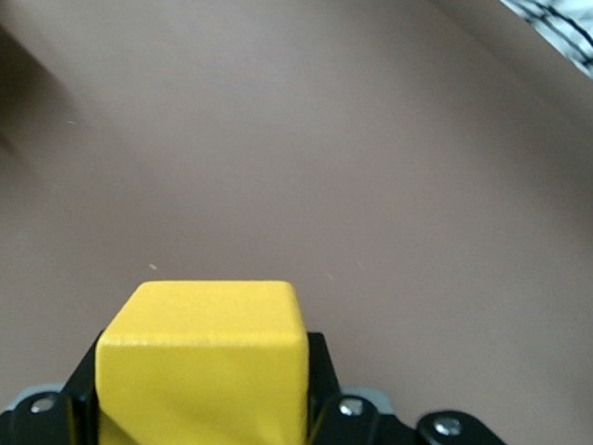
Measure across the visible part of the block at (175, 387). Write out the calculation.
Actual size ≈ 5.0 cm
Edge pixels: (97, 387), (306, 387)
Size in pixels = 306 - 97 = 209 px
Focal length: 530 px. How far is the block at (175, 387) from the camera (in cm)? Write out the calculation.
Distance = focal length · actual size / size in pixels = 530 · 5.0 / 209 = 12.7 cm
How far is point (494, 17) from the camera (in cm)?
54.1
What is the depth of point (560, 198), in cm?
52.5
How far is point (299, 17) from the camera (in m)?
0.569
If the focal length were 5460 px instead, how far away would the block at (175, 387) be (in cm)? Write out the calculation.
Distance = focal length · actual size / size in pixels = 5460 · 5.0 / 209 = 130.6 cm
